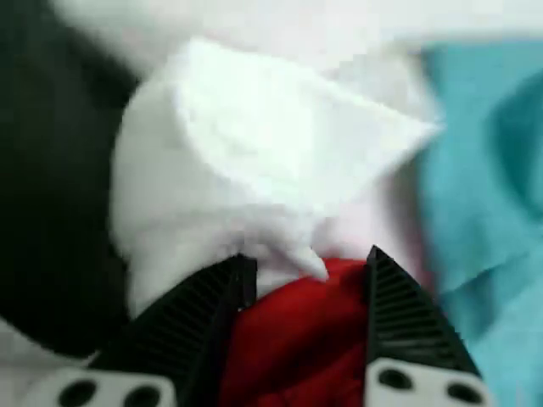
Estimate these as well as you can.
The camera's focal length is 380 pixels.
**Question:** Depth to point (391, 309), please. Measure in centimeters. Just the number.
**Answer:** 9.6

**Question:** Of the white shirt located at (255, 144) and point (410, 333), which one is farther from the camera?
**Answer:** white shirt located at (255, 144)

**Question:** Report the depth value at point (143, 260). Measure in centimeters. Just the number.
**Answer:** 12.2

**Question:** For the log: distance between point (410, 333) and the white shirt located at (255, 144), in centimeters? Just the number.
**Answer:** 6.8

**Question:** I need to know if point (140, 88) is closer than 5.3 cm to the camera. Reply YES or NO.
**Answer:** NO.

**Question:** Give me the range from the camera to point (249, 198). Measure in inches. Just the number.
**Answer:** 4.5

